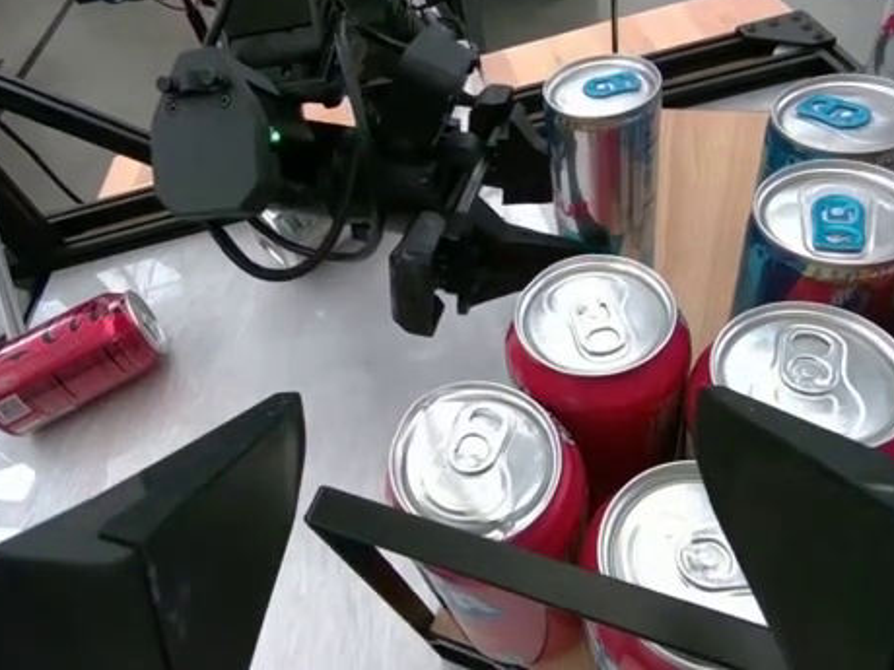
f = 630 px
What is the depth value of the red cans located at <595, 340>, in inches? Tell me briefly.
8.2 inches from the camera.

Tell me which way, left or right, the TCP should go for the red cans located at <595, 340>. Tell me briefly.
Right.

